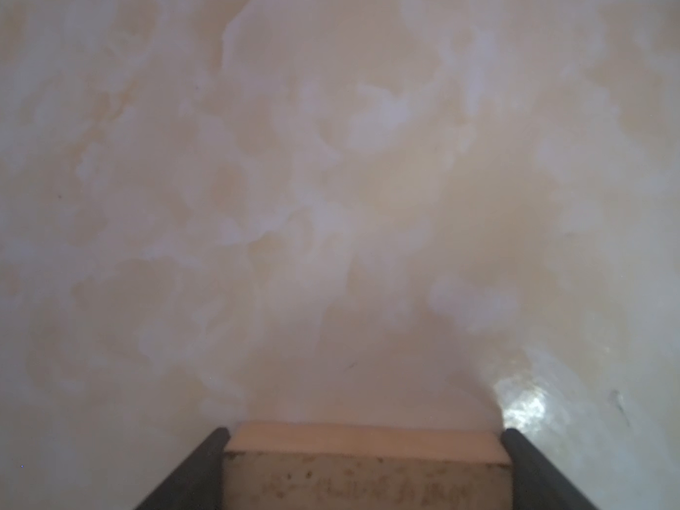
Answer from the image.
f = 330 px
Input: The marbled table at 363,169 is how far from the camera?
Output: About 0.098 metres
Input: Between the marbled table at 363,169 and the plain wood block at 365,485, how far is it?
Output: About 0.080 metres
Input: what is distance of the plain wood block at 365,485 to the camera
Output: About 0.084 metres
